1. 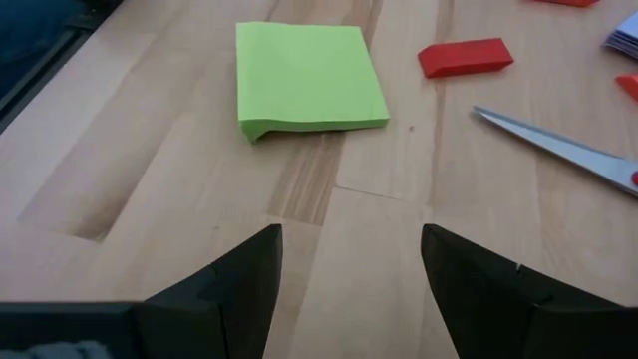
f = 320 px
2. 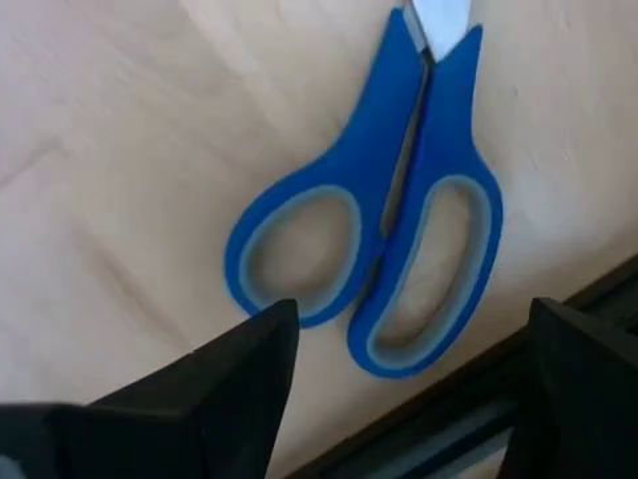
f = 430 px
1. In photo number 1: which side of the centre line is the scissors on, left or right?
Right
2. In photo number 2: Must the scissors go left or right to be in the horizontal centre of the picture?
Left
